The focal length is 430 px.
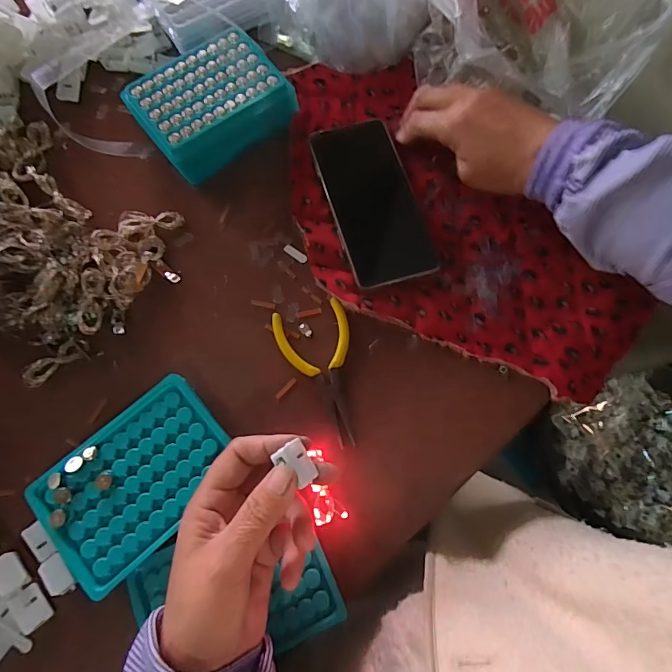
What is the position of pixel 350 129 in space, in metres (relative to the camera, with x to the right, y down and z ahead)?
(0.014, -0.197, 0.411)

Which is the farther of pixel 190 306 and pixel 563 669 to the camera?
pixel 190 306

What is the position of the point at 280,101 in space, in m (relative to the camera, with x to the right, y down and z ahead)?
(-0.052, -0.221, 0.407)

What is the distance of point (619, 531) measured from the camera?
0.855 metres

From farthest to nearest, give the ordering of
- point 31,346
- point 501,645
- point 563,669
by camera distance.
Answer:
point 31,346 > point 501,645 > point 563,669

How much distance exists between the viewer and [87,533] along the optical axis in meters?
0.306

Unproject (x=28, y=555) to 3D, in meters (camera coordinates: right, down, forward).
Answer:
(-0.224, 0.160, 0.314)

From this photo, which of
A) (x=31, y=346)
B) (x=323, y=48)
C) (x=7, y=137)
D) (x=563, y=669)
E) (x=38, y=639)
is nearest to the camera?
(x=563, y=669)

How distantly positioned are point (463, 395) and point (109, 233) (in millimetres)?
330

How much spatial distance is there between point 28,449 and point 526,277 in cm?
43.9

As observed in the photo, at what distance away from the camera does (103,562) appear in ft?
0.984

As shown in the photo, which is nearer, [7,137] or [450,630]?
[450,630]

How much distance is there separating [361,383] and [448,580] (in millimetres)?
152

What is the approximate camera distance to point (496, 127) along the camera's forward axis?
329 mm

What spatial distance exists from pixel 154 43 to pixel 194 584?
50.2 centimetres

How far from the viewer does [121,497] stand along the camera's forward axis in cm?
31.2

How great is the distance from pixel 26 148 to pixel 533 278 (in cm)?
49.1

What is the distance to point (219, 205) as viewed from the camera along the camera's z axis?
1.339 feet

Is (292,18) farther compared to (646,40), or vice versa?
(292,18)

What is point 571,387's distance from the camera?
1.174ft

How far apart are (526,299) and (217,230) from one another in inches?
11.22

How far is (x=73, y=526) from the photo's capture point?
1.002 ft

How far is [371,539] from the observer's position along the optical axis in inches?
13.01
